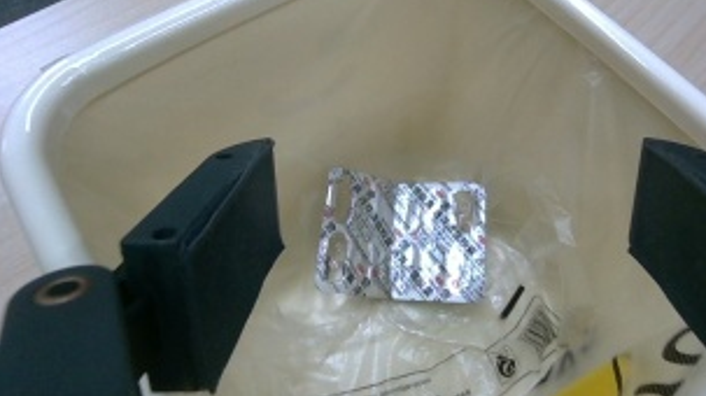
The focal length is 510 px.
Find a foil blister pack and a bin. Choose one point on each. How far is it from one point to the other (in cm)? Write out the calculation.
Foil blister pack: at (401, 243), depth ≈ 24.3 cm
Bin: at (401, 52), depth ≈ 21.2 cm
Gap in the image plane ≈ 8.7 cm
Depth gap = 24.3 - 21.2 = 3.1 cm
Distance = √(gap in the image plane² + depth gap²) = √(8.7² + 3.1²) = 9.2 cm
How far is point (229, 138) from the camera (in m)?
0.184
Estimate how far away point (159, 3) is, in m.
0.341
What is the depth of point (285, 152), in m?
0.213
